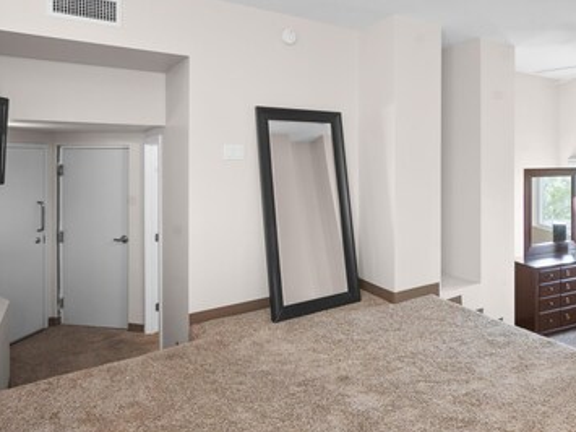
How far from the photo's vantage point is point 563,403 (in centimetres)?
219

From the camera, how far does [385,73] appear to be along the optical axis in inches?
149

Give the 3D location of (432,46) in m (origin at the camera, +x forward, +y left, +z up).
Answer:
(3.85, -1.31, 1.54)

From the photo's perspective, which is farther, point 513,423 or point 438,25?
point 438,25

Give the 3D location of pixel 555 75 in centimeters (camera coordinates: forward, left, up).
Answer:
(567, -372, 194)

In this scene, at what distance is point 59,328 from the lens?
19.1ft

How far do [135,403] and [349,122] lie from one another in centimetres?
277

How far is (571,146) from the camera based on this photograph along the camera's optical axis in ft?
18.9

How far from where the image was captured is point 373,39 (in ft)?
12.8

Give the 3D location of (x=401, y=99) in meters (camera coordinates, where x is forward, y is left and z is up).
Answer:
(3.73, -0.99, 1.00)

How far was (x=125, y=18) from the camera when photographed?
330 centimetres

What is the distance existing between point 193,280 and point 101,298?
2.50 m

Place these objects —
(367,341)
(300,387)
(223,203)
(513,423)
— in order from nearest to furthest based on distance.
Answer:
(513,423)
(300,387)
(367,341)
(223,203)

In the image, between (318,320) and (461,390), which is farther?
(318,320)

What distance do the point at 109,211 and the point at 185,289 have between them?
7.46 feet

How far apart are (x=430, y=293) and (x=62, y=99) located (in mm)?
3495

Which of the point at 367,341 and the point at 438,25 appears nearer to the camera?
the point at 367,341

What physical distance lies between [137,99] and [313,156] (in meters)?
1.60

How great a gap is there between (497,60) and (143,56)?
340 centimetres

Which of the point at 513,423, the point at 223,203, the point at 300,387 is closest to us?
the point at 513,423

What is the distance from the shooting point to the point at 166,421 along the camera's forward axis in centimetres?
238

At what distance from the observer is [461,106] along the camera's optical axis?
4617mm

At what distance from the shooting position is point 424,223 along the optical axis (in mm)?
3980
